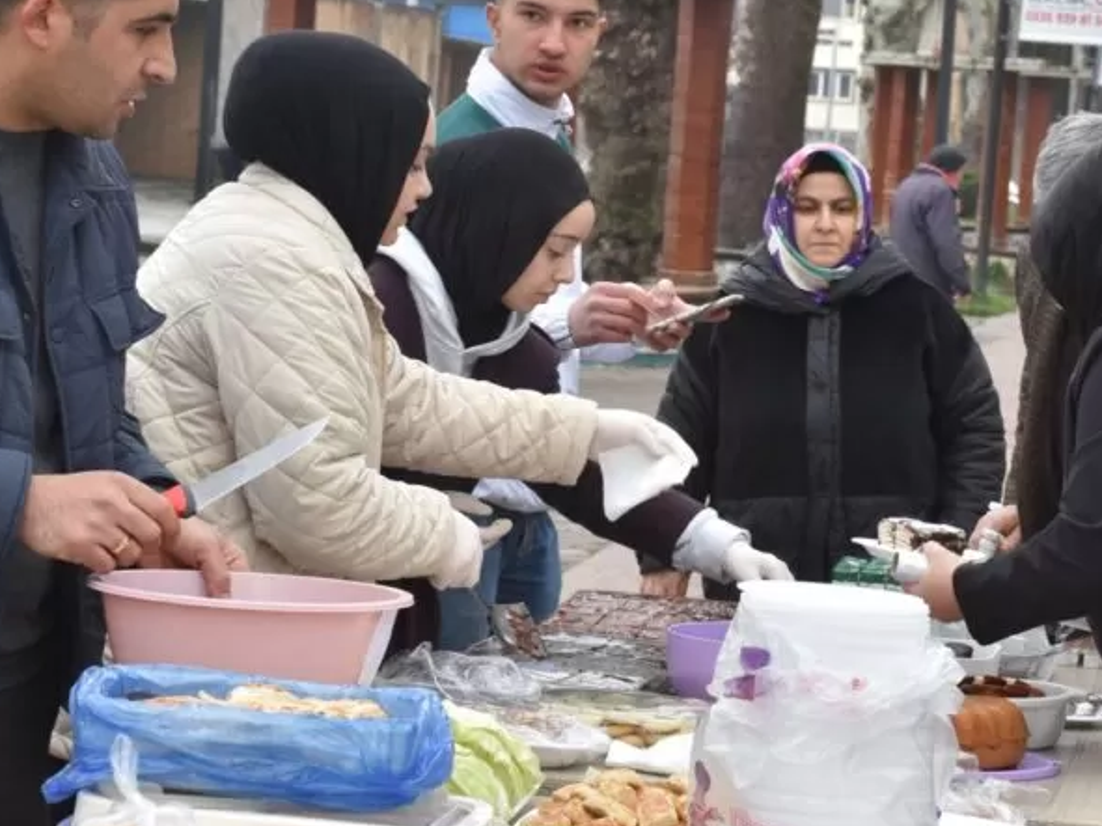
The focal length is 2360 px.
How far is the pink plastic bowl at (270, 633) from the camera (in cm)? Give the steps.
Endpoints: (93, 577), (411, 605)
True size ≈ 36.9 cm
Size in the image = √((411 − 93)² + (605 − 577)²) = 319 px
Depth = focal length × true size ÷ size in the image = 2360 × 36.9 ÷ 319 = 273.0 cm
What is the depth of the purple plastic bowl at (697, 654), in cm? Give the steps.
Endpoints: (697, 621), (697, 699)
True size ≈ 13.5 cm
Size in the image = 699 − 621 = 78 px
Depth = focal length × true size ÷ size in the image = 2360 × 13.5 ÷ 78 = 408.5 cm
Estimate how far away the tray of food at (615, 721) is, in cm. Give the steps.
Endpoints: (548, 701), (702, 703)
True size ≈ 24.6 cm
Size in the image = √((702 − 548)² + (703 − 701)²) = 154 px
Depth = focal length × true size ÷ size in the image = 2360 × 24.6 ÷ 154 = 377.0 cm
